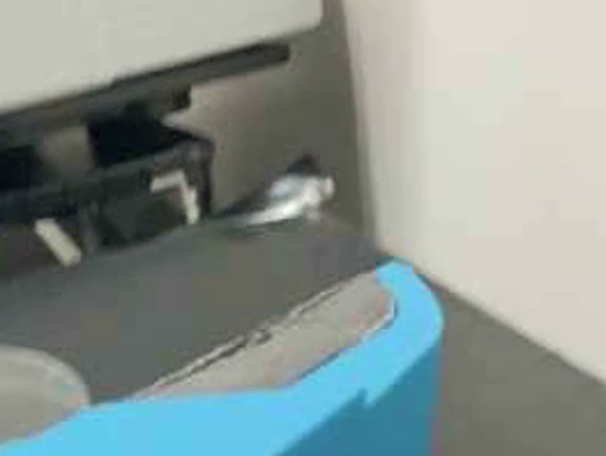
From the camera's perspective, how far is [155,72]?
0.403 m

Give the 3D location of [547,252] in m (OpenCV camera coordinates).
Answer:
(0.086, 0.008, 0.370)

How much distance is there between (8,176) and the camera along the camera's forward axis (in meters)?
0.415

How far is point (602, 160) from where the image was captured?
0.334 metres

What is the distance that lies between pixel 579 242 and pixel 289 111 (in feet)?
0.602

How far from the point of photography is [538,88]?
352mm

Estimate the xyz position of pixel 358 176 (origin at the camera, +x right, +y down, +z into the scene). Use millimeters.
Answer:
(25, -23, 467)

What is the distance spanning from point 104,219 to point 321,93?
11.8 cm

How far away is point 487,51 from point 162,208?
14.5 cm

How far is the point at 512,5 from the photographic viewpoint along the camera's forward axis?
35.2 centimetres

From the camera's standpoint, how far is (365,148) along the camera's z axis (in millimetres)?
456

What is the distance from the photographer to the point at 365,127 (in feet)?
1.482

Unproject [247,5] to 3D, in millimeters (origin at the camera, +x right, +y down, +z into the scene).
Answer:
(-22, -89, 409)

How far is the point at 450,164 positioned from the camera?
1.337ft

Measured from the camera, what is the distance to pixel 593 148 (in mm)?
337
